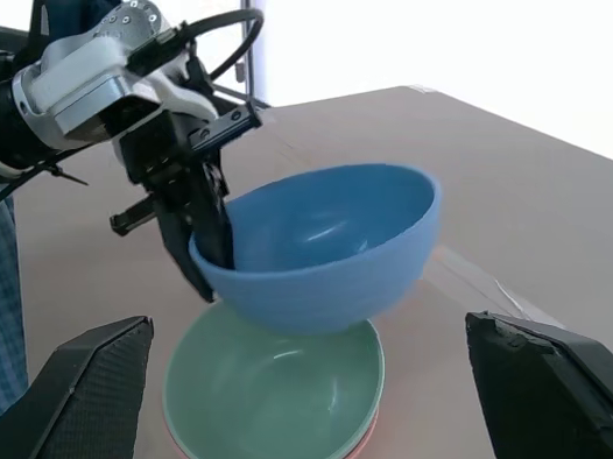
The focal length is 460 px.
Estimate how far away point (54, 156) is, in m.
0.295
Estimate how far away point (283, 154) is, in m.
0.674
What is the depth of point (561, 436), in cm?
6.7
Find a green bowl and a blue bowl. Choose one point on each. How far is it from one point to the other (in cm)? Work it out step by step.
Green bowl: at (267, 408), depth ≈ 30.6 cm
Blue bowl: at (335, 241), depth ≈ 32.6 cm
Difference across the image ≈ 12.2 cm
Depth difference = 32.6 - 30.6 = 2.0 cm
Total distance = √(difference across the image² + depth difference²) = √(12.2² + 2.0²) = 12.4 cm
